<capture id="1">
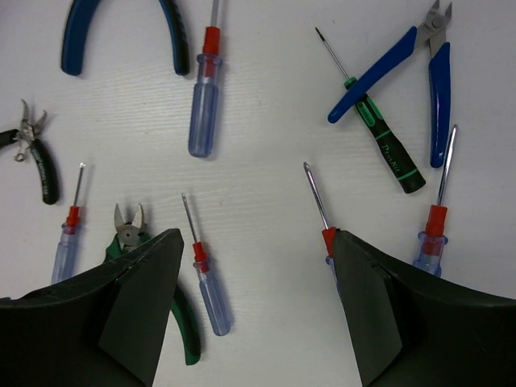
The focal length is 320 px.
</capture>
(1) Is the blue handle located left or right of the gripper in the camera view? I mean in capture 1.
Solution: right
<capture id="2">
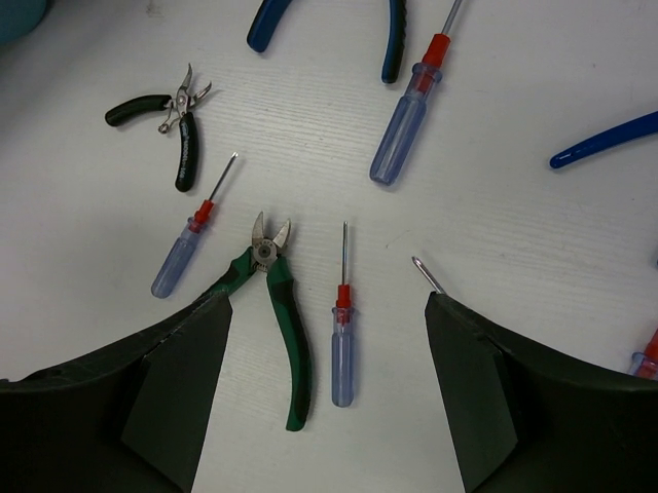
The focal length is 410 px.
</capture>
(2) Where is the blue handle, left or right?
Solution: right
